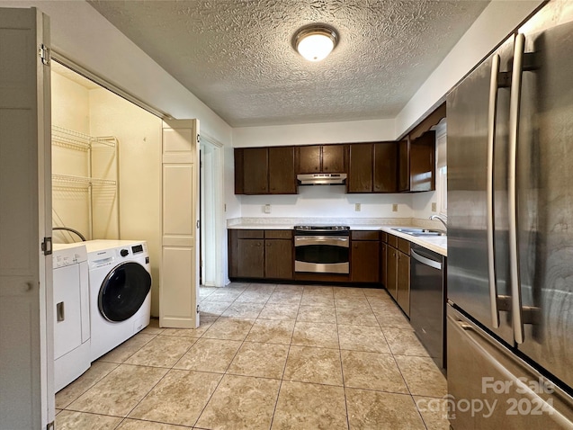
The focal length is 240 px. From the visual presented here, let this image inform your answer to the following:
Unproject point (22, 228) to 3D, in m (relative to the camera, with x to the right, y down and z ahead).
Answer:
(-1.17, 0.06, 1.06)

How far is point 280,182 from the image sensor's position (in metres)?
3.93

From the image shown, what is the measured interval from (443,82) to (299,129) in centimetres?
213

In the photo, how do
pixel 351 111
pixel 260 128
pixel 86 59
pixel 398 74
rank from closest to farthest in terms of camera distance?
pixel 86 59
pixel 398 74
pixel 351 111
pixel 260 128

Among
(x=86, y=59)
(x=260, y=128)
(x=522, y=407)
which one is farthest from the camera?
(x=260, y=128)

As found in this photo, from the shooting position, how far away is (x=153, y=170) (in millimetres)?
2513

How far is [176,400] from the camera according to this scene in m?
1.48

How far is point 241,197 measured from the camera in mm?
4338

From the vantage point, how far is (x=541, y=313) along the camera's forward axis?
70 centimetres

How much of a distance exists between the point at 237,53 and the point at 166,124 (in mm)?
958

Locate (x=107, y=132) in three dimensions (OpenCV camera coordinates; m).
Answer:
(-1.90, -0.87, 2.56)

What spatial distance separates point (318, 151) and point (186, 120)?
211 centimetres

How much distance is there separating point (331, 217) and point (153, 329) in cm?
291

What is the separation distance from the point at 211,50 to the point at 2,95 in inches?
54.4

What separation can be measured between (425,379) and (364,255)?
1.94 m

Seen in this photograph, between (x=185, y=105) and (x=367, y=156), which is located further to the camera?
(x=367, y=156)

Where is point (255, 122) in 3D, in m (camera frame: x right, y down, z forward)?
(-0.49, -1.46, 3.80)

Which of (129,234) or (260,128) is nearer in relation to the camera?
(129,234)

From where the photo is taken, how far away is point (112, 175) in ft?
8.31

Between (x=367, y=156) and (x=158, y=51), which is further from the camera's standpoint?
(x=367, y=156)

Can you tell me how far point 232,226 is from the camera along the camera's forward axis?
3916mm

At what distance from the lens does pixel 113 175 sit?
2.53 m

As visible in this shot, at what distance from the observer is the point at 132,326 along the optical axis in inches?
87.3
